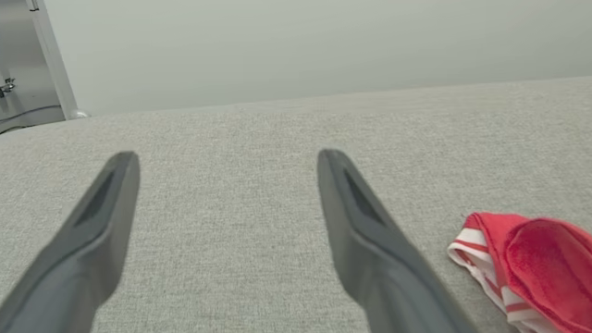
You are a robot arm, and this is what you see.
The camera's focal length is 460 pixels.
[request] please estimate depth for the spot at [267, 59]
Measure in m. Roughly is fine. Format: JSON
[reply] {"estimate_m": 0.67}
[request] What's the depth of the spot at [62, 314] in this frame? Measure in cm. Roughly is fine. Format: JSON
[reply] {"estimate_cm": 6}
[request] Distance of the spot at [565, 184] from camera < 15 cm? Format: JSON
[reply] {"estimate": false}
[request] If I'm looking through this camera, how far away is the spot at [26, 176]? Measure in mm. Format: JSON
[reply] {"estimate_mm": 366}
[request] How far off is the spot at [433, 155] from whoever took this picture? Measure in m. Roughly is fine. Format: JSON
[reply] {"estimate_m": 0.36}
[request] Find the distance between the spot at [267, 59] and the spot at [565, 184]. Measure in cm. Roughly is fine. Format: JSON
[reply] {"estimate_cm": 44}
